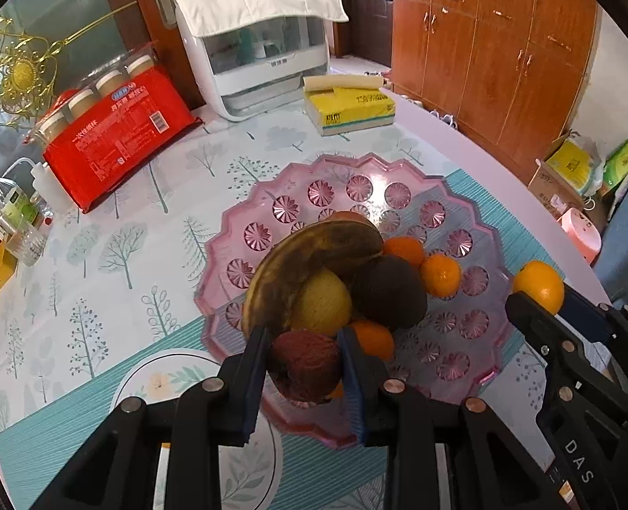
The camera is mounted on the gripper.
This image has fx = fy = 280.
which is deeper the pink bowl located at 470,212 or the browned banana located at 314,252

pink bowl

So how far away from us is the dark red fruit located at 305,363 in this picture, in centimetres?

9.6

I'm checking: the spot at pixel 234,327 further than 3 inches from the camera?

yes

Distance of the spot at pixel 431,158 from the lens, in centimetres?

38.4

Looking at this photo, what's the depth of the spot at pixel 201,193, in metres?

0.375

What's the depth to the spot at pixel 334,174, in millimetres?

293

